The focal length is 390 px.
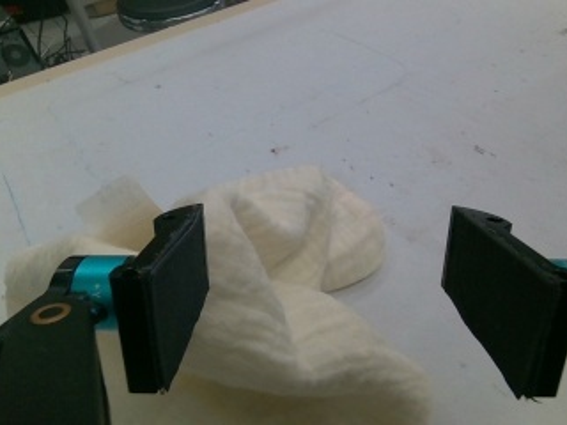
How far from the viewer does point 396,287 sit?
20.3cm

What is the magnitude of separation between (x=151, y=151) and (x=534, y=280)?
0.279m

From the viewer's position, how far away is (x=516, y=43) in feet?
1.226

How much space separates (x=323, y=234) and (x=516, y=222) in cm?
12.3

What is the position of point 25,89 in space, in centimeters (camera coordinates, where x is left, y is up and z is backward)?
(25.7, 12.3, -38.4)

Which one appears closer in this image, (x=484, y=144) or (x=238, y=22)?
(x=484, y=144)

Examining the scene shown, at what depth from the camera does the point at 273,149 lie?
289 mm

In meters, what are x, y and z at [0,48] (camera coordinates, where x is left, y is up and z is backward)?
(1.001, 0.581, -1.367)

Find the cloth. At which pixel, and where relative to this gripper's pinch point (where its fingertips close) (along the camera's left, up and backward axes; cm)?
[286, 257], offset (1.0, -1.3, -6.4)

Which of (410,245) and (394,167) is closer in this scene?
(410,245)

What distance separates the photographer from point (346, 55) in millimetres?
381

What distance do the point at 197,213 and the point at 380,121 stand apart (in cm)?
24.1

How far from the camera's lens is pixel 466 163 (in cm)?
26.3

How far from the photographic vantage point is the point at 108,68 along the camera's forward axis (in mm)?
400

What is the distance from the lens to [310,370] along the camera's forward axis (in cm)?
11.4

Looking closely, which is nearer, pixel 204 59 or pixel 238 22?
pixel 204 59

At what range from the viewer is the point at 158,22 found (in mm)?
1044

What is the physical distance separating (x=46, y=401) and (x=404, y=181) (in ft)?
0.788
